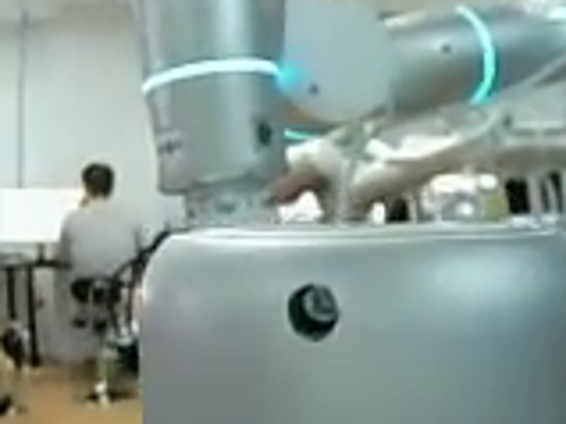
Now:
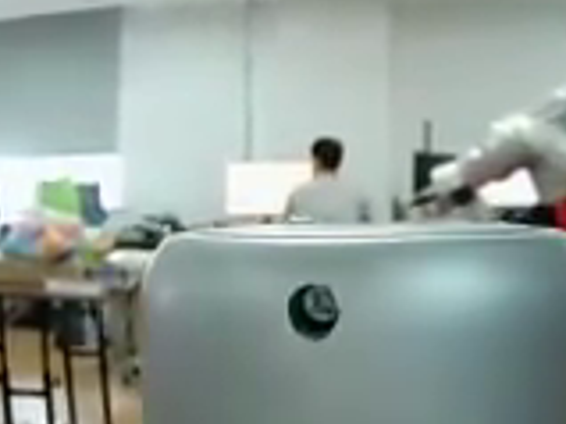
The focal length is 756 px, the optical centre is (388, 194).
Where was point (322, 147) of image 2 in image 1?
[92, 173]
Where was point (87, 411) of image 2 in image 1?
out of view
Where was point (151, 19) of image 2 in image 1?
out of view
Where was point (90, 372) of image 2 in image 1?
out of view
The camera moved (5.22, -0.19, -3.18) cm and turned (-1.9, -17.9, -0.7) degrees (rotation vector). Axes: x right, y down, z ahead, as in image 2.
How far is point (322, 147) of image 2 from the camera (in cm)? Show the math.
Match in image 1: (92, 173)
Lens distortion: too large to triangulate
Depth by eye ≈ 434.7 cm
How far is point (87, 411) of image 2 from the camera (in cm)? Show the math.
Match in image 1: out of view, so can't triangulate
Depth by eye ≈ 300.2 cm
